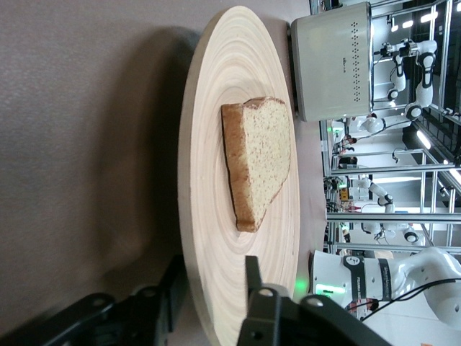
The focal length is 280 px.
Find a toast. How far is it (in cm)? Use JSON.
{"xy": [262, 155], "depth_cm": 27.1}
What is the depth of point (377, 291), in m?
0.759
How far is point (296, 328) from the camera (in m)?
0.106
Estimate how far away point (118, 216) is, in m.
0.148
